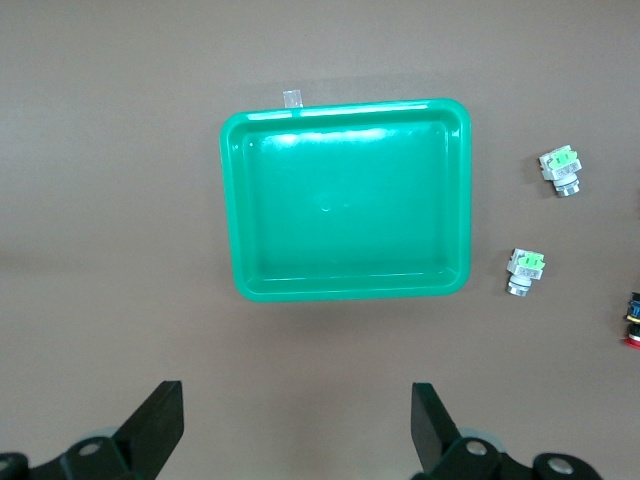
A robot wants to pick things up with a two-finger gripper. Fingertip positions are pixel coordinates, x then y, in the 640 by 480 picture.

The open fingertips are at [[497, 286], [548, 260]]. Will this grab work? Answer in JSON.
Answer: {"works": true}

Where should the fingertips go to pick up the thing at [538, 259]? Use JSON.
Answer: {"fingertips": [[504, 258], [535, 280]]}

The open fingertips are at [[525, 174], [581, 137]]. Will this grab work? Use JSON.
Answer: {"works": true}

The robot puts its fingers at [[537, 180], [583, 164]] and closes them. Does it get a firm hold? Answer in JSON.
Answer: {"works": true}

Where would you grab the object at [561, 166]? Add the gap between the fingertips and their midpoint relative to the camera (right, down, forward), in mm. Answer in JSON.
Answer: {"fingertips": [[539, 182], [581, 161]], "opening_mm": 61, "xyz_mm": [328, -100, 530]}

